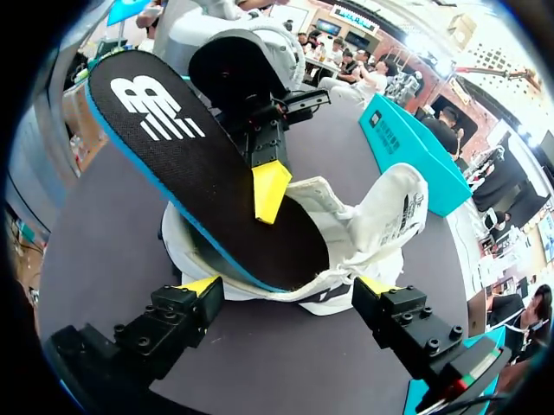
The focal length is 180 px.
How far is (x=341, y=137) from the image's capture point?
1.475 ft

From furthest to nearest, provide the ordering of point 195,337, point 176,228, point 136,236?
point 136,236, point 176,228, point 195,337

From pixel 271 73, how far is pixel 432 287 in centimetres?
44.7

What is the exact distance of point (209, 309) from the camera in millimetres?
80

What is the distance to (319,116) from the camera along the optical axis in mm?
489

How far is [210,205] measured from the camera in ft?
0.261

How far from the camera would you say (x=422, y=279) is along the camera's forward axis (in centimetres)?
27.6

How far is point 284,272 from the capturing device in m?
0.121

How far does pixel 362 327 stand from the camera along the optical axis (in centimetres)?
19.8

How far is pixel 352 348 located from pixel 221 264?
0.202m

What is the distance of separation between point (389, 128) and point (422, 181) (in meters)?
0.403

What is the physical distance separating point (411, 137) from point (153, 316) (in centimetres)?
47.7

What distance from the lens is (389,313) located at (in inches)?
2.39

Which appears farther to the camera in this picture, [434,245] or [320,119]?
[320,119]

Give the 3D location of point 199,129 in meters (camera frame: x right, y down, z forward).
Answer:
(-0.046, -0.043, 0.079)

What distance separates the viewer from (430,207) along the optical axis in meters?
0.407

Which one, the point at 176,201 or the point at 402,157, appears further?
the point at 402,157

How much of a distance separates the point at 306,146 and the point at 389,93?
4.929m

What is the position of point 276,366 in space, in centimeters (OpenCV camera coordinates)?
(-1.4, 16.8, 14.7)

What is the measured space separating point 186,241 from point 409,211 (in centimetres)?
15.5

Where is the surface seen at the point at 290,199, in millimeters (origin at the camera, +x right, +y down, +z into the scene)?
(1, -11, 150)

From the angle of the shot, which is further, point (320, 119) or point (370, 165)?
point (320, 119)

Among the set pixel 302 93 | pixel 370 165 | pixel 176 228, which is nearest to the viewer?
pixel 176 228
